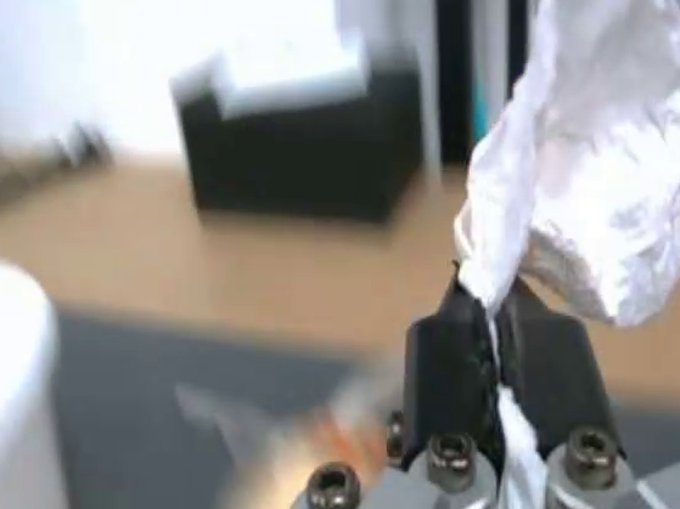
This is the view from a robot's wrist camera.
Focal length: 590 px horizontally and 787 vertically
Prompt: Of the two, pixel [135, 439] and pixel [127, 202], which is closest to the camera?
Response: Pixel [135, 439].

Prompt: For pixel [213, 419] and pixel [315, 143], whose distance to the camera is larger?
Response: Pixel [315, 143].

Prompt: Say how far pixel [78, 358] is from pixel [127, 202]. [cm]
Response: 27.3 cm.

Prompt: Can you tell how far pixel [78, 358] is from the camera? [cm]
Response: 47.6 cm.

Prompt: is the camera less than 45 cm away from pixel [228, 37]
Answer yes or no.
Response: No.

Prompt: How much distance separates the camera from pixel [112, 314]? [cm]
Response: 52.3 cm.

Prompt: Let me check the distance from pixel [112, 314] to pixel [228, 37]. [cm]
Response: 28.1 cm.

